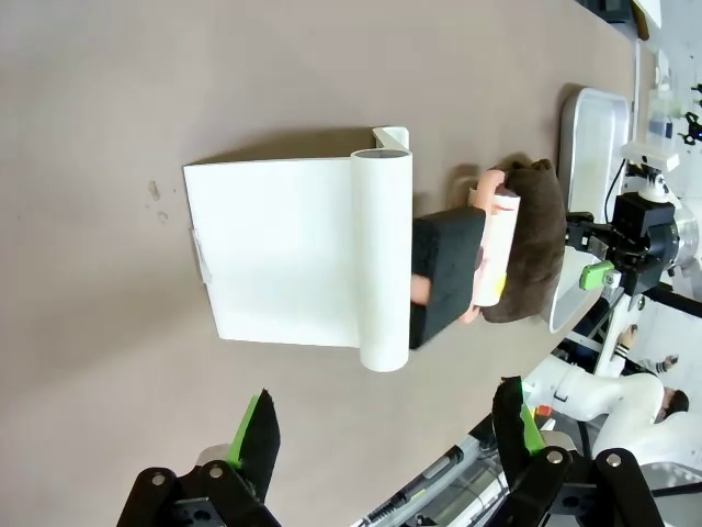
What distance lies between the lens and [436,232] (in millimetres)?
225

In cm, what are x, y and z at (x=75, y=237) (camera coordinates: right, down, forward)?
(-13.3, -1.5, 15.9)

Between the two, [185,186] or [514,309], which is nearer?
[185,186]

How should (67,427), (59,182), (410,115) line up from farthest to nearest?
1. (410,115)
2. (67,427)
3. (59,182)

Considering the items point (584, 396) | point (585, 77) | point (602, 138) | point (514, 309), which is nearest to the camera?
point (514, 309)

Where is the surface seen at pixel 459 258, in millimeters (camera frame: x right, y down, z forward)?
(70, -7, 254)

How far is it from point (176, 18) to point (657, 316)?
12.323ft

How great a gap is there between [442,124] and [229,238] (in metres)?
0.192

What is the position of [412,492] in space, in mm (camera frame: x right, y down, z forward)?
(134, 489, 774)

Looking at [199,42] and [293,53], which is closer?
[199,42]

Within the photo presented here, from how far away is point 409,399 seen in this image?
1.282 ft

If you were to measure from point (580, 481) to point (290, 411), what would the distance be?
240 millimetres

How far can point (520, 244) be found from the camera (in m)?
0.373

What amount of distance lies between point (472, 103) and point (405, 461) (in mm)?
396

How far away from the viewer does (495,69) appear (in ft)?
1.037

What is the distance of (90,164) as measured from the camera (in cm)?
15.4

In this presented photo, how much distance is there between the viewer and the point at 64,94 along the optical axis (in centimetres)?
13.4

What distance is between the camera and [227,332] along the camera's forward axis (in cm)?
22.4

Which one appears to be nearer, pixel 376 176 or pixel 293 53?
pixel 376 176

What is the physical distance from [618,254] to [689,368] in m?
3.519

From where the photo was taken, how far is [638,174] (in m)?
0.376

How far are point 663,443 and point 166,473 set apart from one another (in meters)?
0.907

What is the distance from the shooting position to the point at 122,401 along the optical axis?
19.8cm
